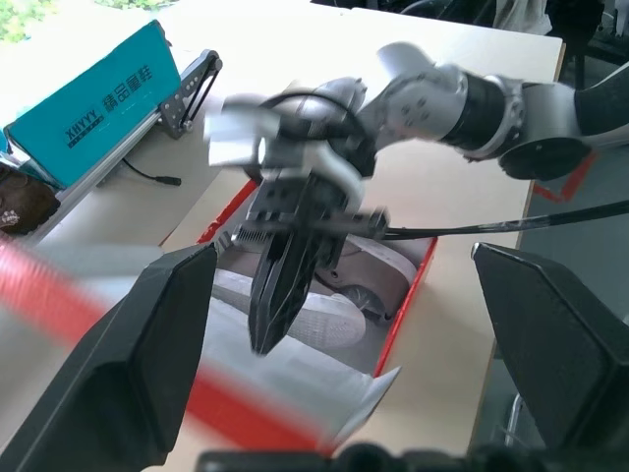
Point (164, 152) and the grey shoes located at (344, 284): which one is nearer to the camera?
grey shoes located at (344, 284)
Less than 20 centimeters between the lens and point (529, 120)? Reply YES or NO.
NO
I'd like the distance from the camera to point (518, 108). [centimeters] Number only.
29.8
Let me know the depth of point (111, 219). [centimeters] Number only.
50.6
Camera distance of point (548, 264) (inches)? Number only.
3.1
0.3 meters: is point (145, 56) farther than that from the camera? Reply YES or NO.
YES
